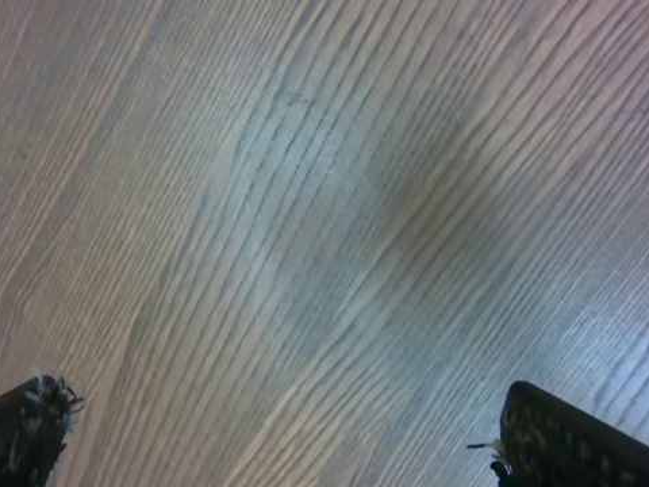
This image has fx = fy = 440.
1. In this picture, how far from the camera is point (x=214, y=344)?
311 mm
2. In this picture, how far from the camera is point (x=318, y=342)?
305 mm
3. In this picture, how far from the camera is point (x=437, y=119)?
278 mm
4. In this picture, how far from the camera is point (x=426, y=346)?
299 mm
